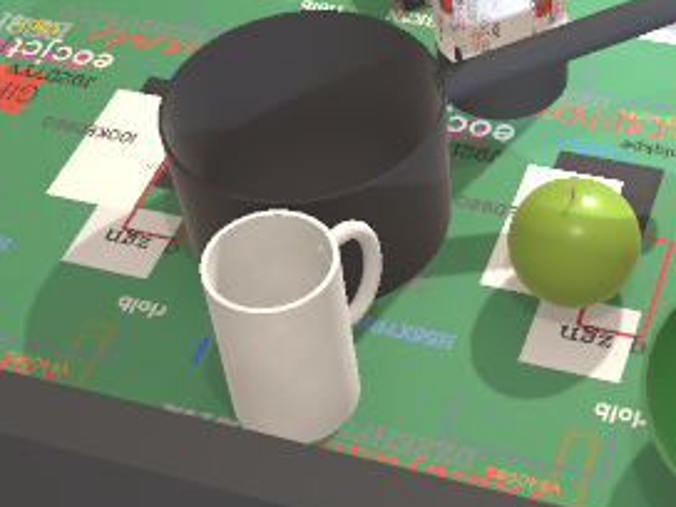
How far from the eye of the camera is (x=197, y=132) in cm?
101.0

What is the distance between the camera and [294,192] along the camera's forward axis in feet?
3.352

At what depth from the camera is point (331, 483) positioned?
0.431 m

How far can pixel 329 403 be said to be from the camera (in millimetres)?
878

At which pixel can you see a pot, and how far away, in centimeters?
(354, 120), 105.7 centimeters

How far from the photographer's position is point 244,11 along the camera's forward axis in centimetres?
116.0
